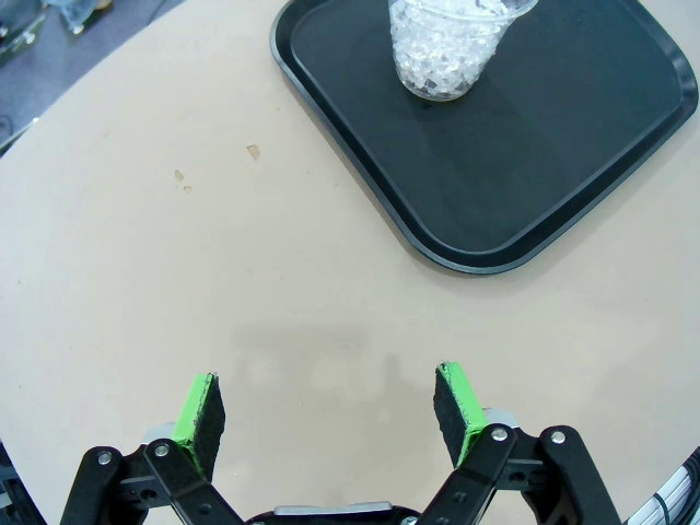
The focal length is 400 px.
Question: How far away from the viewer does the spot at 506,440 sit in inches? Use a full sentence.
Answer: The depth of the spot at 506,440 is 3.5 in.

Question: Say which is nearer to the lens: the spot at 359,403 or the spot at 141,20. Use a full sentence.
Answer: Of the spot at 359,403 and the spot at 141,20, nearest the camera position is the spot at 359,403.

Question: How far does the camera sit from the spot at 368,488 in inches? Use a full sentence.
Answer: From where the picture was taken, the spot at 368,488 is about 9.2 in away.

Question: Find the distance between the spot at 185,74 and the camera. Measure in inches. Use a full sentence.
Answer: The image puts the spot at 185,74 at a depth of 10.9 in.

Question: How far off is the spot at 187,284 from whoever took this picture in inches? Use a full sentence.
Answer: The image puts the spot at 187,284 at a depth of 10.1 in.

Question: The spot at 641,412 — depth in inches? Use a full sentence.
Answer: Measured from the camera, the spot at 641,412 is 8.8 in away.

